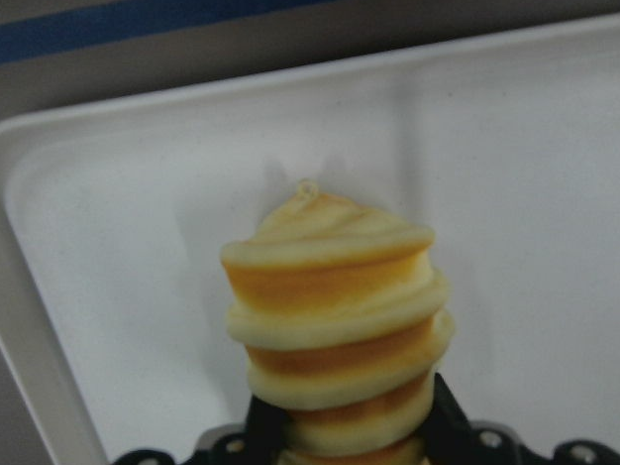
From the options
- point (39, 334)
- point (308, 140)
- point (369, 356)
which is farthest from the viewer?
point (39, 334)

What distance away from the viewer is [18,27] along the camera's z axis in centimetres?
12.9

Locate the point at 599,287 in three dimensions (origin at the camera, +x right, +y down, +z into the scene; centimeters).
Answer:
(9.7, 1.8, 15.2)

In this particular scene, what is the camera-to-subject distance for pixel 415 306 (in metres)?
0.120

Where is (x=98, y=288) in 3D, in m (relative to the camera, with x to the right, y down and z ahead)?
(-0.071, 0.019, 0.154)

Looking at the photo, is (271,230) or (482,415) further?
(482,415)

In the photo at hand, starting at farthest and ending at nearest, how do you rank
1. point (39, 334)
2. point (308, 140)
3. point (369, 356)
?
point (39, 334) > point (308, 140) > point (369, 356)

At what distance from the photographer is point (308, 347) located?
114mm

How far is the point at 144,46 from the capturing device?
131 mm

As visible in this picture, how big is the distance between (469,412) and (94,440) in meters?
0.142

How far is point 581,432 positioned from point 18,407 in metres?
0.215

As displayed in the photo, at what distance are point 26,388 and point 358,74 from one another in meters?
0.148

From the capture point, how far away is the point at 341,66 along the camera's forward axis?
0.122m

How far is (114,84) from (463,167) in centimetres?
10.6

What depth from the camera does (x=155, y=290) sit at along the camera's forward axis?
154mm

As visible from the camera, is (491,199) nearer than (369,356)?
No

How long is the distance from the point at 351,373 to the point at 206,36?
3.94 inches

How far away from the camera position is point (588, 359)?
16.1 centimetres

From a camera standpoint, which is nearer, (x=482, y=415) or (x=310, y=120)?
(x=310, y=120)

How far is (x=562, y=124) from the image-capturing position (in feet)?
0.442

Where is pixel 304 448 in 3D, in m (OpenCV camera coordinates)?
(-0.001, 0.057, 0.120)

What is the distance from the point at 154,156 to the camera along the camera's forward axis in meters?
0.139

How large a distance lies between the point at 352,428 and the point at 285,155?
79 millimetres
